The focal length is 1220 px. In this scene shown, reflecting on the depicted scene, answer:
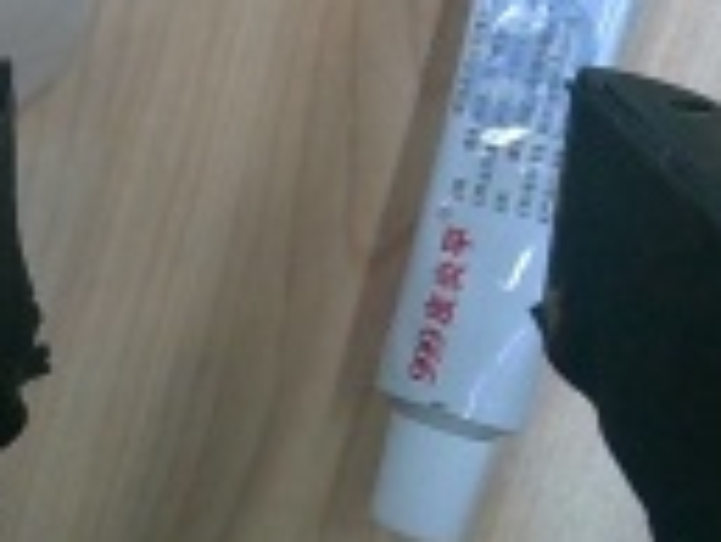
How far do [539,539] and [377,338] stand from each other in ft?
0.126

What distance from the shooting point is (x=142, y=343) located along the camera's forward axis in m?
0.191

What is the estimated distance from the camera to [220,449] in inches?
7.59

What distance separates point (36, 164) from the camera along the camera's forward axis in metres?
0.188

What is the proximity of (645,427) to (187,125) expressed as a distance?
4.27 inches

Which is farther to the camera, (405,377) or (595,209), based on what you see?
(405,377)

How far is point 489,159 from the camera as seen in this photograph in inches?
6.79

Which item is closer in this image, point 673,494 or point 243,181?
point 673,494

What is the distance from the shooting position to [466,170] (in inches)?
6.81

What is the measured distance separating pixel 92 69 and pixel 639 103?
0.109m

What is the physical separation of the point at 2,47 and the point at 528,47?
0.081m

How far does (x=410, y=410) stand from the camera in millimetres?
174

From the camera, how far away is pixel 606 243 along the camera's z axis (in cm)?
10.2

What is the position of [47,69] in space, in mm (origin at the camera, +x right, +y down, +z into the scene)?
(-50, -32, 186)

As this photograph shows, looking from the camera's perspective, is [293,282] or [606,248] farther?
[293,282]

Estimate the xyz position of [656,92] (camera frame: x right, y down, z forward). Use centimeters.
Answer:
(2.4, -1.5, 10.5)

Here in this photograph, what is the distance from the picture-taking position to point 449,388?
0.562 ft

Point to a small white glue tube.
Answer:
[539,108]
